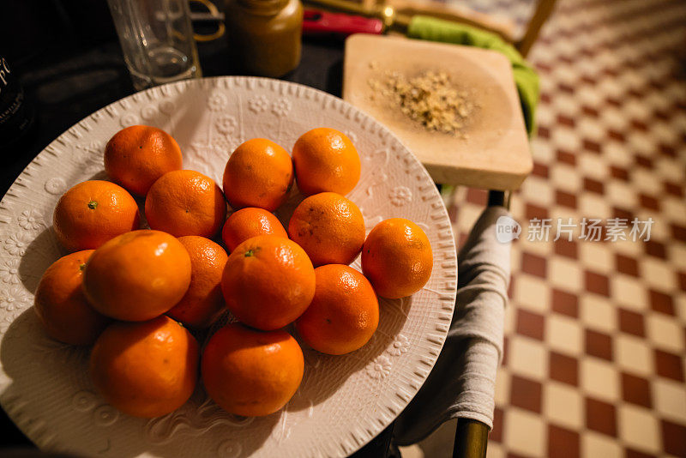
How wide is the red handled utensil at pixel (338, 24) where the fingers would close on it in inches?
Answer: 1.0 inches
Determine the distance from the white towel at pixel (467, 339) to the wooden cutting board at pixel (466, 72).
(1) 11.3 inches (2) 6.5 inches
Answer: 1
